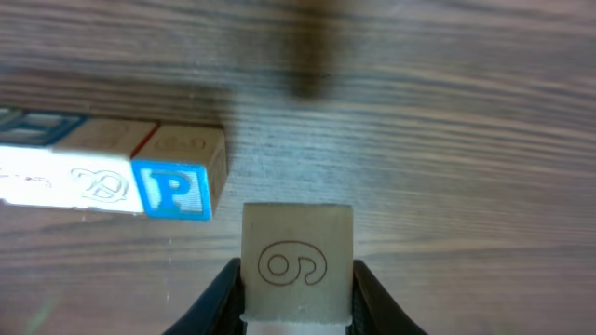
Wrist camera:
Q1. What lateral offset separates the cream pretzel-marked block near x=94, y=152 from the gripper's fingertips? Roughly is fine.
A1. Left: 8 cm.

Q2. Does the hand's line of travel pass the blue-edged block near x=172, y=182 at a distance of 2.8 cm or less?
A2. No.

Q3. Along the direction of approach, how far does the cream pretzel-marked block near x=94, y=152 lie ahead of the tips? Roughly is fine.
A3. 3 cm.

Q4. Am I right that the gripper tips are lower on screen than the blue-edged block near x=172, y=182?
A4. Yes.

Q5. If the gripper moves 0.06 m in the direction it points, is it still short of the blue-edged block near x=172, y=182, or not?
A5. No.

